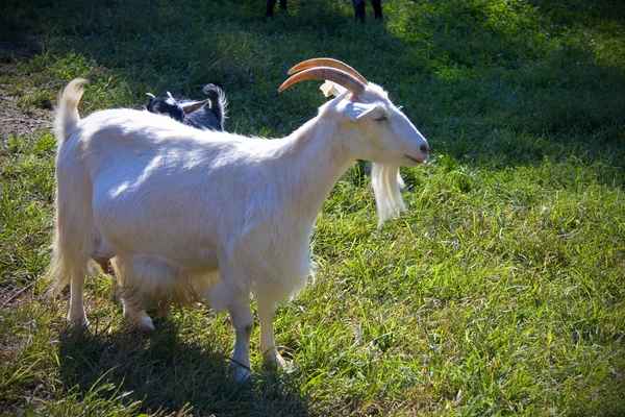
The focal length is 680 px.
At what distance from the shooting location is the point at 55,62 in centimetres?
683

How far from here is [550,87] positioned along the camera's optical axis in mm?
8016

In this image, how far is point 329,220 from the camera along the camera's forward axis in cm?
500

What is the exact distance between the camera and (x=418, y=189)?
5551 mm

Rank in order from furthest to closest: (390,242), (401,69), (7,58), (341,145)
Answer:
1. (401,69)
2. (7,58)
3. (390,242)
4. (341,145)

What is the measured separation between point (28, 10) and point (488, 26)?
6.16m

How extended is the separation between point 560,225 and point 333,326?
2.19 m

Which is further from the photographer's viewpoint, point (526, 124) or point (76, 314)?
point (526, 124)

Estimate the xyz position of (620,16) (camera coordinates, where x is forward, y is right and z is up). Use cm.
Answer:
(1130, 512, 320)

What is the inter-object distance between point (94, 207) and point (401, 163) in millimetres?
1597

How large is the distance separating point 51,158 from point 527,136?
4.36 meters

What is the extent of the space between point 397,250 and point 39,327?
237cm

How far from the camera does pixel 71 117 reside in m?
3.85

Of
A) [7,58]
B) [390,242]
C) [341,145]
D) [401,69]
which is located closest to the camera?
[341,145]

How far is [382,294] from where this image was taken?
4352 mm

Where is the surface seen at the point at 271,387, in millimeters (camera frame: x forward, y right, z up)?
(3334, -202, -876)

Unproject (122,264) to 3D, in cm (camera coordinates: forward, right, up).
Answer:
(362, -101, -30)

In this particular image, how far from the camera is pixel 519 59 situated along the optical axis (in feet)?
29.0

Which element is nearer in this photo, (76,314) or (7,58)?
(76,314)

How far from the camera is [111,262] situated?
12.8 ft

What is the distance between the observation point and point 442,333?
395 centimetres

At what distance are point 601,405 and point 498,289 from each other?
116 centimetres

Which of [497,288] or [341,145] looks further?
[497,288]
